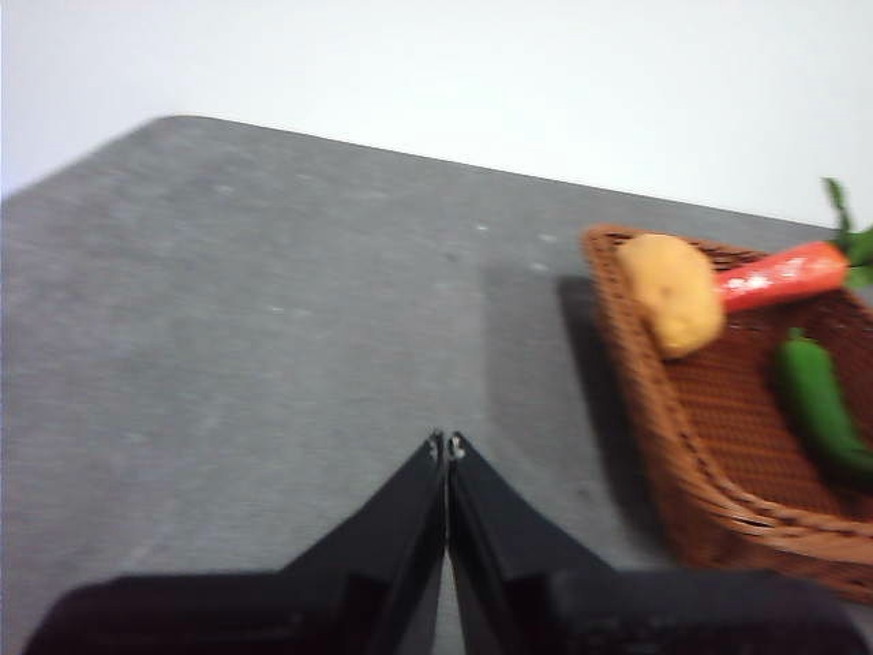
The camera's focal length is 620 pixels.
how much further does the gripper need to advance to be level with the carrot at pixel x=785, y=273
About 11.7 in, forward only.
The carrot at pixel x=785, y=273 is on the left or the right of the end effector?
For the carrot at pixel x=785, y=273, it's right.
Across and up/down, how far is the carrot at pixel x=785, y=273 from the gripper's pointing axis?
It's 9.1 in to the right and 1.7 in down in the gripper's frame.
